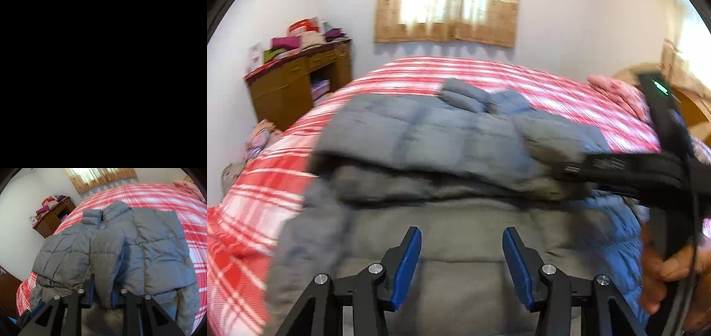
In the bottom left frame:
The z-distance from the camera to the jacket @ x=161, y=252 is 9.4 cm.
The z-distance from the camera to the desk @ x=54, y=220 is 131.3 cm.
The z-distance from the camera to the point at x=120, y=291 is 7.8 cm.
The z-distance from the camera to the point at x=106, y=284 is 8.8 cm.
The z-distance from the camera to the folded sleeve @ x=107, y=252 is 10.4 cm.
